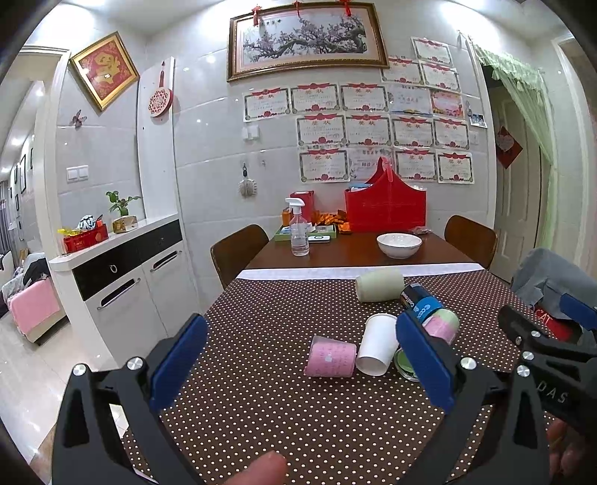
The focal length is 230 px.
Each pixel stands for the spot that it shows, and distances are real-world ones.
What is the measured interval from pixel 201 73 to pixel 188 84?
0.115m

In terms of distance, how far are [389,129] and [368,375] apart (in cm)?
124.6

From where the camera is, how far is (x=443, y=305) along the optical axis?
0.461m

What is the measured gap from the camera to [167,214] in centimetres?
140.7

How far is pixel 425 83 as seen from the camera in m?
0.954

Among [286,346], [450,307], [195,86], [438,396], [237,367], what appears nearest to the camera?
[438,396]

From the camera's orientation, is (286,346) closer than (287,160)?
Yes

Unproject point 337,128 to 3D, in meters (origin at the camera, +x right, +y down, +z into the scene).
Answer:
(0.209, -0.675, 1.145)

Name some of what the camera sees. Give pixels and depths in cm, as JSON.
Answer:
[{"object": "pink cup", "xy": [330, 361], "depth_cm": 30.6}]

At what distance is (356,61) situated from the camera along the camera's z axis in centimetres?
96.1

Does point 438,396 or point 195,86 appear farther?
point 195,86

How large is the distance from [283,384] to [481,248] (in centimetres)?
96.8

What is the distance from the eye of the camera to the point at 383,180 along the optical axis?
1.006 m

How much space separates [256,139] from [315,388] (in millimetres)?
1280

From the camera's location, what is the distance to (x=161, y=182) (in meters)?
1.342

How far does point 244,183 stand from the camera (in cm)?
130.9

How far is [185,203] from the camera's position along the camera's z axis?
1399 mm

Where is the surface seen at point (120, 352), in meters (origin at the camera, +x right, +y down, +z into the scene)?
(-0.888, 0.507, 0.788)
